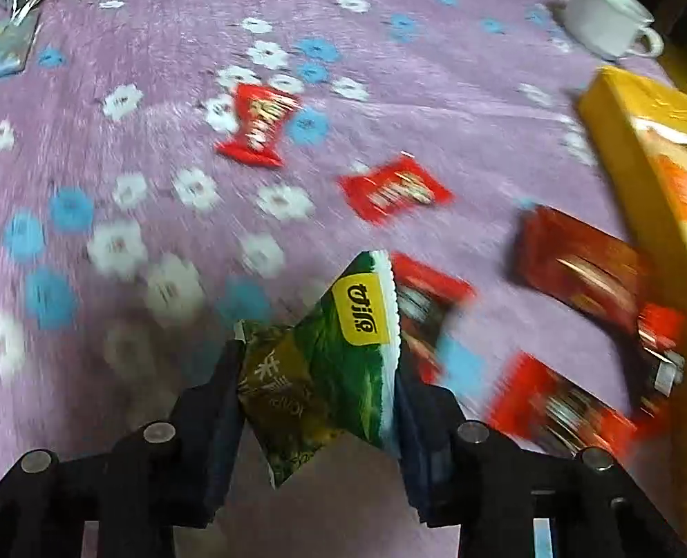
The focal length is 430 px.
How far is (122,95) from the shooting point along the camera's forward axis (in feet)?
0.597

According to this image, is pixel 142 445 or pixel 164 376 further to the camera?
pixel 164 376

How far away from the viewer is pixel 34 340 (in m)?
0.110

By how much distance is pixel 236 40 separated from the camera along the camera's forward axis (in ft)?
0.714

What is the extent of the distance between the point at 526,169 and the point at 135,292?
0.671 feet

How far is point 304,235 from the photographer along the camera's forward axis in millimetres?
171

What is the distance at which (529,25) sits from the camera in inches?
12.36

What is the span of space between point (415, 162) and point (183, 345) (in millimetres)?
127

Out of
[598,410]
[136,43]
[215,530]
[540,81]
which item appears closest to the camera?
[215,530]

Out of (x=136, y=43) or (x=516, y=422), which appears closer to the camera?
(x=516, y=422)

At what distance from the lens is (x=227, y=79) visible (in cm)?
19.9

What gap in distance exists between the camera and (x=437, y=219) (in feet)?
0.617

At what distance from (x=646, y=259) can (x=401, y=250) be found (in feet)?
0.438

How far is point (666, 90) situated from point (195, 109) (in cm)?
34.6

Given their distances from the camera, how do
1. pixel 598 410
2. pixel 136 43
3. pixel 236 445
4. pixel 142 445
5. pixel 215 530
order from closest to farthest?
1. pixel 142 445
2. pixel 236 445
3. pixel 215 530
4. pixel 598 410
5. pixel 136 43

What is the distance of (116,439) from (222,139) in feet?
0.442

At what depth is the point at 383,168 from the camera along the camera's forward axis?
0.582 ft

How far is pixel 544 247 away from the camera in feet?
0.564

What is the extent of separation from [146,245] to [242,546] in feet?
0.375

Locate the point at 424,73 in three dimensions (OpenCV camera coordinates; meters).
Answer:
(0.052, -0.126, 0.239)

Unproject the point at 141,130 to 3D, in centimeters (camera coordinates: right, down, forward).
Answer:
(-9.4, -6.9, 17.5)

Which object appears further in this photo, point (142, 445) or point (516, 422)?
point (516, 422)

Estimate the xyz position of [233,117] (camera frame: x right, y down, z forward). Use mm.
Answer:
(-52, -77, 188)
